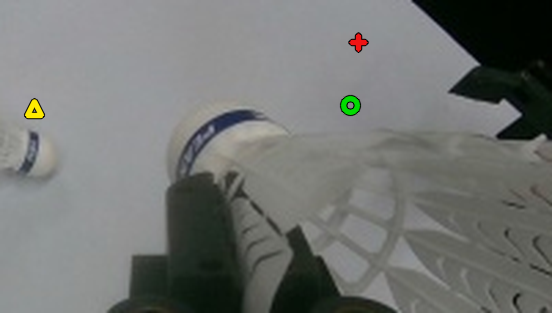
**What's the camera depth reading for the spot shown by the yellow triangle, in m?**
Around 0.36 meters.

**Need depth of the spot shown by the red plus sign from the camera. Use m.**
Somewhere near 0.54 meters.

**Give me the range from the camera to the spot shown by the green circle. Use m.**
0.50 meters from the camera.

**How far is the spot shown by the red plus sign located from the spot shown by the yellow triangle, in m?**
That's roughly 0.29 meters.

